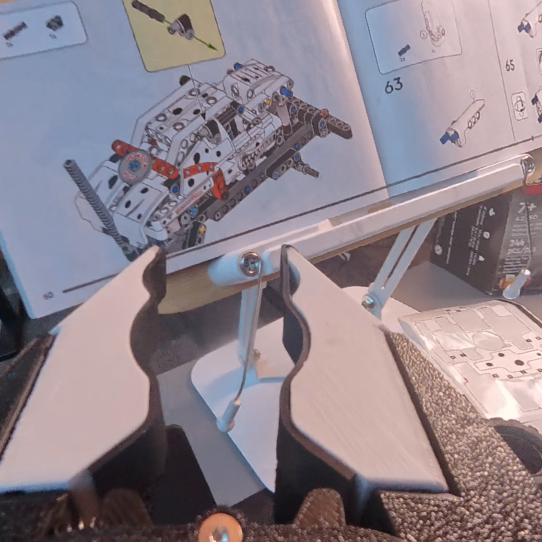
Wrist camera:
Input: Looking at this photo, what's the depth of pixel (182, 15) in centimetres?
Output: 18.0 centimeters.
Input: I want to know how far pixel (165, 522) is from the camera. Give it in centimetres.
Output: 23.6 centimeters.
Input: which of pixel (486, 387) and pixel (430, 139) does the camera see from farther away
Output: Pixel (486, 387).
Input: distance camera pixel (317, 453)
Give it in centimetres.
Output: 6.8 centimeters.
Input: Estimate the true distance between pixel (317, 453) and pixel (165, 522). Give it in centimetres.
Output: 22.8 centimeters.
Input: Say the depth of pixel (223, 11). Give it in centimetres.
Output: 18.7 centimeters.
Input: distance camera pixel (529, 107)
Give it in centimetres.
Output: 26.6 centimeters.
